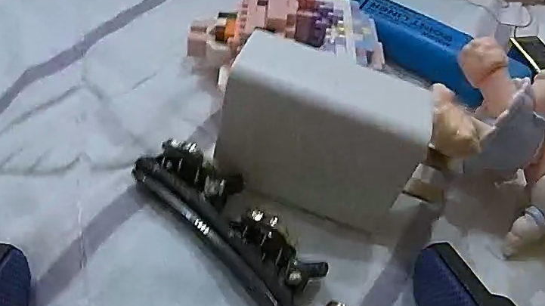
To put a marker next to the black hair clip on the side nearest the doll, should it go on the right or left of the black hair clip in the photo?
=> right
If the image were flipped top to bottom before planning, on which side, right or left, would the doll appear?
=> right
